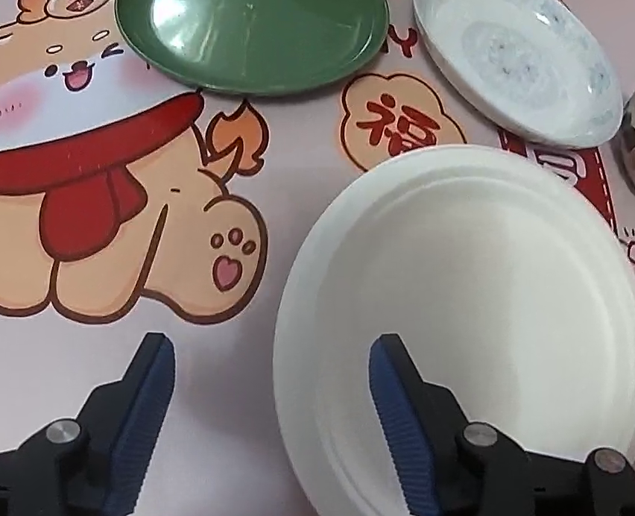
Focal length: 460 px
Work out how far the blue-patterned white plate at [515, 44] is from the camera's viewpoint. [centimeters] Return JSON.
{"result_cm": 30.5}
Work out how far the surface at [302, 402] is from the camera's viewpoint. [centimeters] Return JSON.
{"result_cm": 18.3}
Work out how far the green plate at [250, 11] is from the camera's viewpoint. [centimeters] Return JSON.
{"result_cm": 26.6}
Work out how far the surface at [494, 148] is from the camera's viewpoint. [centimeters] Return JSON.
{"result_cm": 27.2}
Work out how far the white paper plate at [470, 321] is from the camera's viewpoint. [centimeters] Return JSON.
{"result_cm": 22.8}
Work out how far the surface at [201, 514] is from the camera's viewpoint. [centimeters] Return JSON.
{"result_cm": 17.5}
